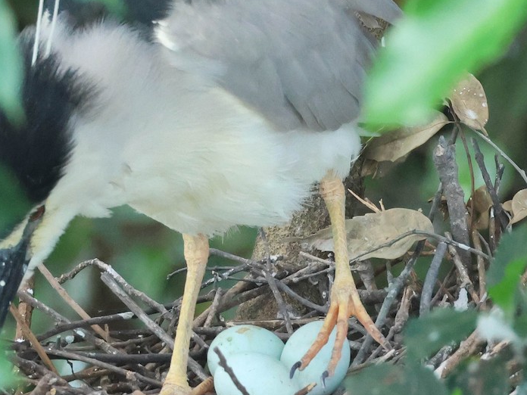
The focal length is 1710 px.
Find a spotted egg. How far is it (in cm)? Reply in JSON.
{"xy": [255, 379], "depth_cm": 103.3}
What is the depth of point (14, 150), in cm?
96.3
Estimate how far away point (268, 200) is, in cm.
109.5
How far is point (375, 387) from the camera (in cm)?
69.9
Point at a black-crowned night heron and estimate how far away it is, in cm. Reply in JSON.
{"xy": [193, 106], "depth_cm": 105.8}
